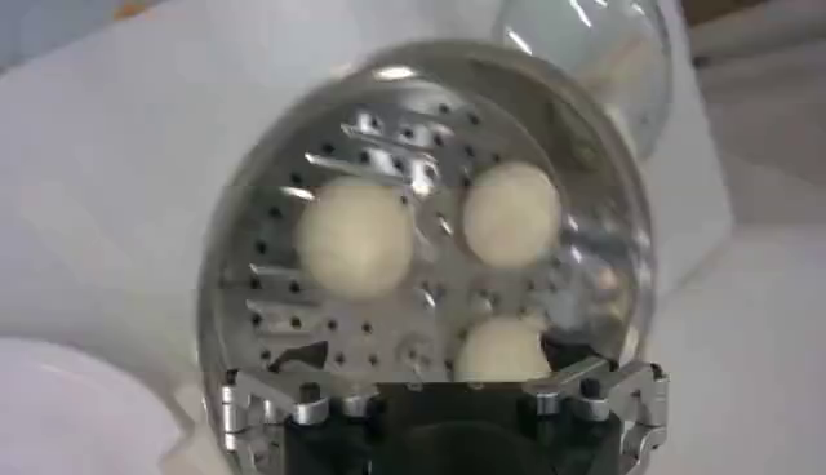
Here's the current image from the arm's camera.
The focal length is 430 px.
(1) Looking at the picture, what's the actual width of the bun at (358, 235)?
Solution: 69 millimetres.
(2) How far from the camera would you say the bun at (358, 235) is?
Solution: 239 millimetres.
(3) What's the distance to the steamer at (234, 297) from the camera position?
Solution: 262 millimetres.
